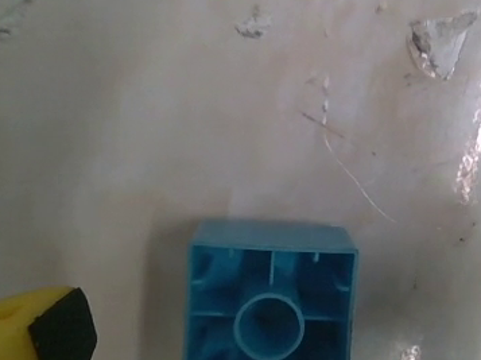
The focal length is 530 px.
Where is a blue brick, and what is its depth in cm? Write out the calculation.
Location: (270, 314)
Edges: (187, 311), (351, 320)
Size in pixels = √((351 − 187)² + (320 − 311)²) = 164 px
True size ≈ 3.1 cm
Distance from the camera = focal length × true size / size in pixels = 530 × 3.1 / 164 = 10.0 cm
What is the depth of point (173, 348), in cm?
12.1
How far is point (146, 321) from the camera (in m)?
0.121
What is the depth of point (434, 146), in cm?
12.4
